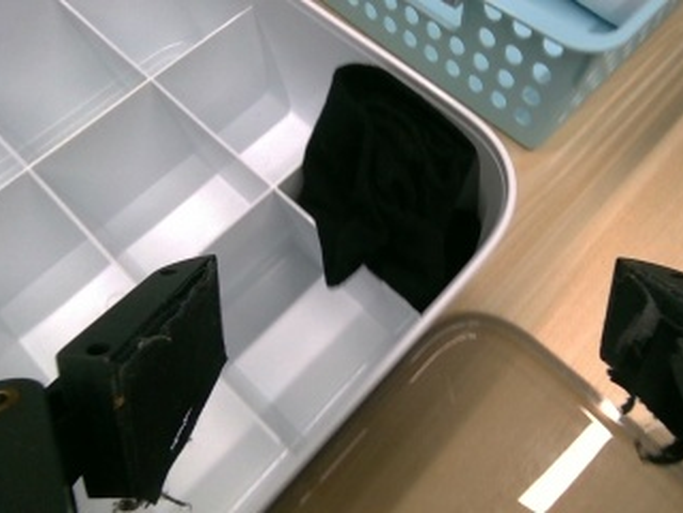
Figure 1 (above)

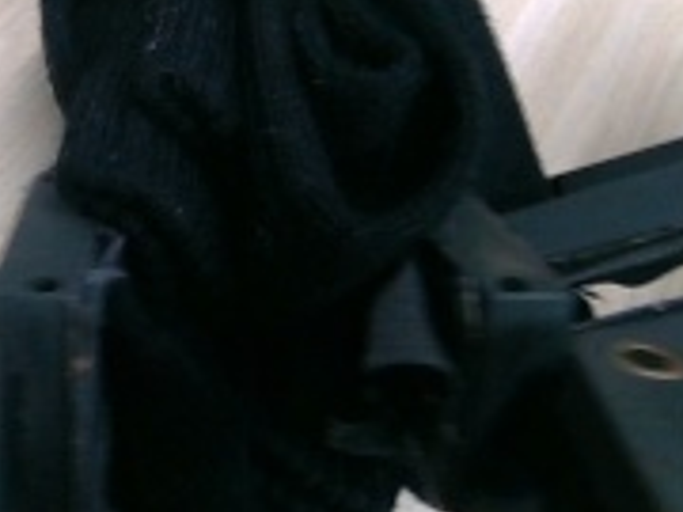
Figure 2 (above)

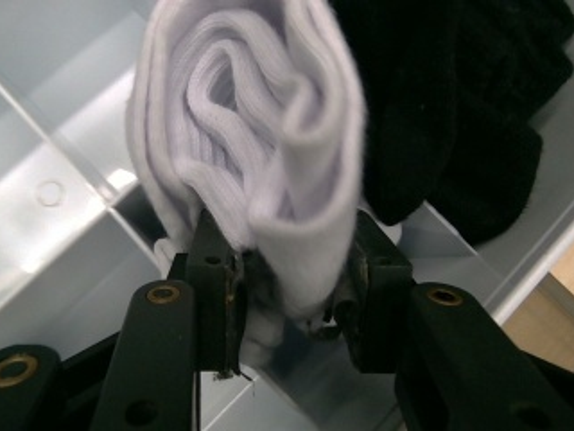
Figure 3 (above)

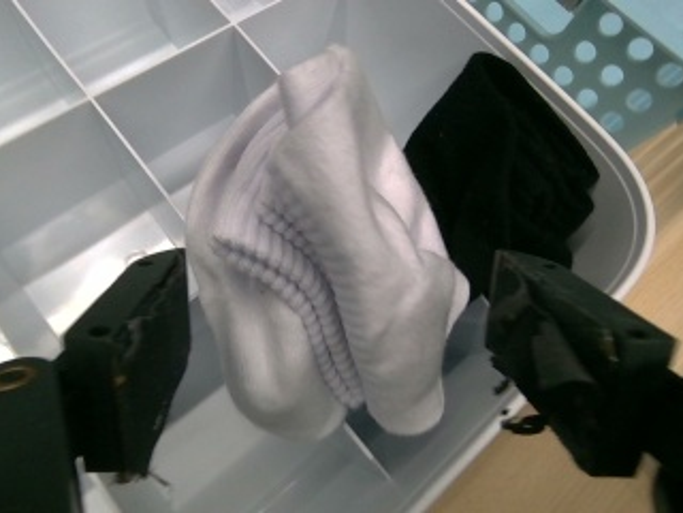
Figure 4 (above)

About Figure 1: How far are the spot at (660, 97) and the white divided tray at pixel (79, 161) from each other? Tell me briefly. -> Roughly 302 mm.
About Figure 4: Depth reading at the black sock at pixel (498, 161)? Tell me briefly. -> Maybe 146 mm.
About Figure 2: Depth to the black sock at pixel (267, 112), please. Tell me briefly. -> Roughly 73 mm from the viewpoint.
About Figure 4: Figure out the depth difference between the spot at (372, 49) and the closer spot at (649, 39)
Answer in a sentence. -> That's about 35 mm.
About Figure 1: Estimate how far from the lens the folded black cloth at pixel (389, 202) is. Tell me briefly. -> Maybe 156 mm.
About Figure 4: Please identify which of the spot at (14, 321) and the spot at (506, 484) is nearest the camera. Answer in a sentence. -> The closer one is the spot at (14, 321).
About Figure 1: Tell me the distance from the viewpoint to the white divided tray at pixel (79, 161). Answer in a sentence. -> I'd estimate 207 mm.
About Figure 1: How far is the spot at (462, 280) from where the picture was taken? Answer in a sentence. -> Its depth is about 140 mm.
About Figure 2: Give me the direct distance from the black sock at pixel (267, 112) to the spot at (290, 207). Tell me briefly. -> Looks like 9 mm.
